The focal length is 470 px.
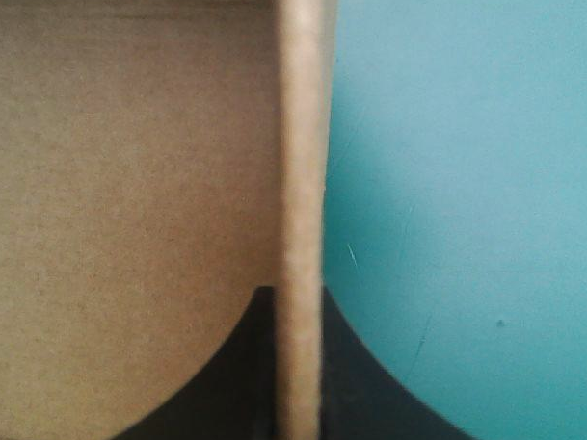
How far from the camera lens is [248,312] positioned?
104mm

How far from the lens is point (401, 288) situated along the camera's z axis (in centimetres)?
23.2

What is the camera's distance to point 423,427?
6.7 centimetres

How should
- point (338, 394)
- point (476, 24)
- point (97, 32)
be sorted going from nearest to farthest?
1. point (338, 394)
2. point (97, 32)
3. point (476, 24)

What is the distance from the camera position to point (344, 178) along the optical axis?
230 millimetres

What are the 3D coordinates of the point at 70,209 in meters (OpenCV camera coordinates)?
(-0.070, -0.003, 0.151)

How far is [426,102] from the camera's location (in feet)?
0.73

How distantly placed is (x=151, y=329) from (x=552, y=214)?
180 millimetres

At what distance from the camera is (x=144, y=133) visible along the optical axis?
14.4cm

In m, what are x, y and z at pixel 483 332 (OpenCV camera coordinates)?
(0.090, 0.053, 0.231)

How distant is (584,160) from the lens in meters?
0.22

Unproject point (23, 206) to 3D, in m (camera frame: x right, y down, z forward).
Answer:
(-0.086, -0.004, 0.152)

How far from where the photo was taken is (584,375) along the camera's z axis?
0.746 feet

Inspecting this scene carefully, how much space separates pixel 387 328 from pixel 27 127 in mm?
176

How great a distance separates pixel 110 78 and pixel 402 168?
0.451 ft

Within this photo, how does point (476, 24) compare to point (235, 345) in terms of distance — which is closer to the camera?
point (235, 345)

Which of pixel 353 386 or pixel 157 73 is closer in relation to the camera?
pixel 353 386

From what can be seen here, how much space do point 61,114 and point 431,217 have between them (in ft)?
0.53

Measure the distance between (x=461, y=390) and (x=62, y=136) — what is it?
0.677ft

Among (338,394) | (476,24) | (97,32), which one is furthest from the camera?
(476,24)

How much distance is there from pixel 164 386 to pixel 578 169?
0.644 ft

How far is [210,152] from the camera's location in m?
0.14

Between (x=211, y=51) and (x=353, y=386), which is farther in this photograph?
(x=211, y=51)
